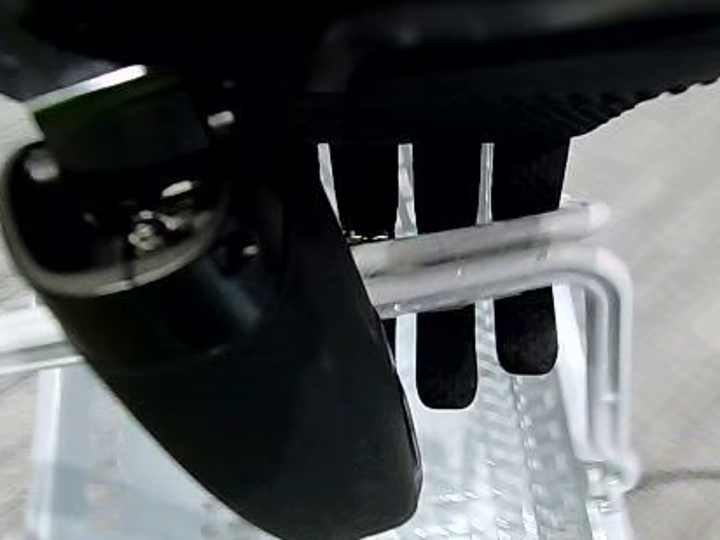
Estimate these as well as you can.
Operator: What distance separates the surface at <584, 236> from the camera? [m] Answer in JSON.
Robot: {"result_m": 0.107}
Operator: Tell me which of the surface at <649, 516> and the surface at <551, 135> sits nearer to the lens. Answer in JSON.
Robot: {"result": "surface at <551, 135>"}
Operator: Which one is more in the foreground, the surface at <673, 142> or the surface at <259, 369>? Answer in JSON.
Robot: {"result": "surface at <259, 369>"}
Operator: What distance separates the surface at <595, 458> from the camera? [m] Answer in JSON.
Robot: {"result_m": 0.186}
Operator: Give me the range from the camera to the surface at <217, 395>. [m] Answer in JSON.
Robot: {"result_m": 0.066}
